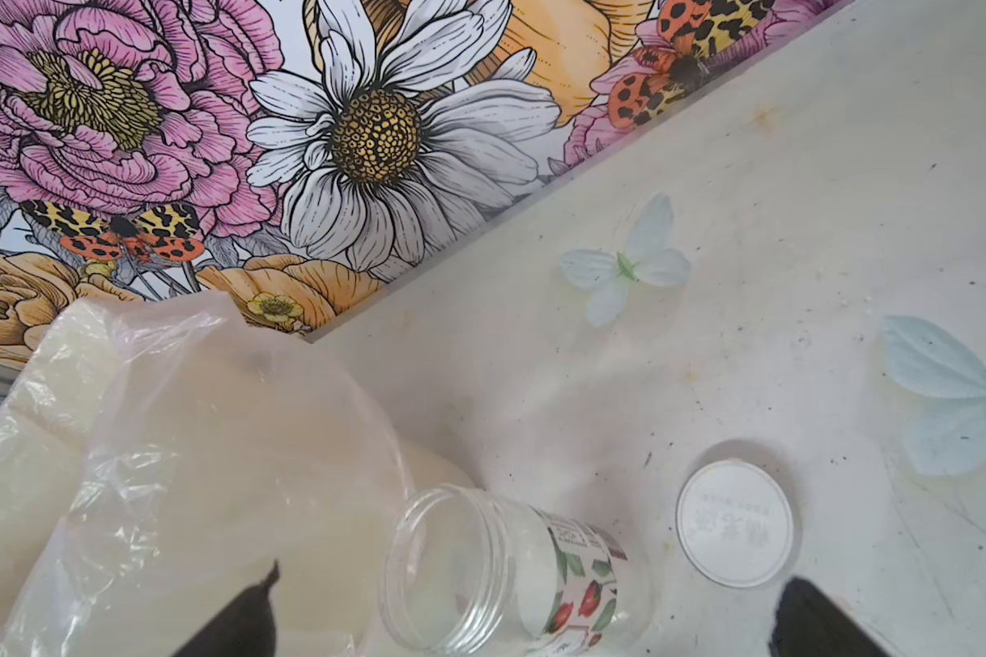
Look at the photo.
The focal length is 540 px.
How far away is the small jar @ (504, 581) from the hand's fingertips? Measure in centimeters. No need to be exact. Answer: 14 cm, roughly.
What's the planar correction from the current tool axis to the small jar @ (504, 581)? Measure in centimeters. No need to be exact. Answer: It's 1 cm to the left and 11 cm down.
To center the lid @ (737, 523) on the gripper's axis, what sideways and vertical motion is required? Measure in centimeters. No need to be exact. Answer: To center the lid @ (737, 523) on the tool axis, the gripper moves 12 cm to the right and 16 cm down.
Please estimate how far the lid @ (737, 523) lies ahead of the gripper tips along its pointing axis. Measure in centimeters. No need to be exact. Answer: 16 cm.
